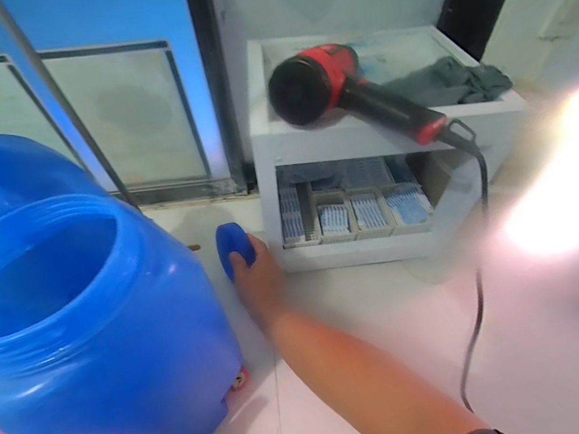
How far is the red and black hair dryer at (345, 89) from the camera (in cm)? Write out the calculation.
Edges: (267, 93), (447, 118)
True size ≈ 20.7 cm
Size in pixels = √((447 − 267)² + (118 − 93)²) = 182 px
Focal length ≈ 300 px
Depth = focal length × true size ÷ size in pixels = 300 × 20.7 ÷ 182 = 34.1 cm
